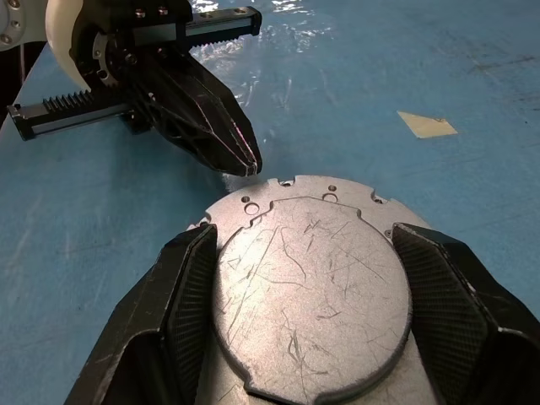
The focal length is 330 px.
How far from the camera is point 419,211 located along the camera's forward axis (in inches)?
6.49

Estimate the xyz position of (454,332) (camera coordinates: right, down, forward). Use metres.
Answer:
(0.039, 0.026, 0.068)

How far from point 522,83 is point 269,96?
174 mm

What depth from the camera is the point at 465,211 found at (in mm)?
163

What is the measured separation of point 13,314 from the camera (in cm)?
14.8

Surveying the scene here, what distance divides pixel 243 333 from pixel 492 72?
0.867 ft

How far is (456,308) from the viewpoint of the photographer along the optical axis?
68 mm

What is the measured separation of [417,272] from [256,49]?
257 mm

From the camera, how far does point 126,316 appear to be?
0.063 m

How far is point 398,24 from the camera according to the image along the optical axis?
0.980ft

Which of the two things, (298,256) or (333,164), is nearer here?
(298,256)

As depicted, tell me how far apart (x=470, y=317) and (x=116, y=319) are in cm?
6.8

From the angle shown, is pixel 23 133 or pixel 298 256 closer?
pixel 298 256

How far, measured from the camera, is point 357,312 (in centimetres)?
8.0

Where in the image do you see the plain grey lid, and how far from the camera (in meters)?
(309,290), 0.084 meters

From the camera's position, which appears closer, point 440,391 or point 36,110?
point 440,391

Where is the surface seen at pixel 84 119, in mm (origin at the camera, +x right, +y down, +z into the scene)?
(-81, -38, 149)

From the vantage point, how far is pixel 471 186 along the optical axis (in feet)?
0.565
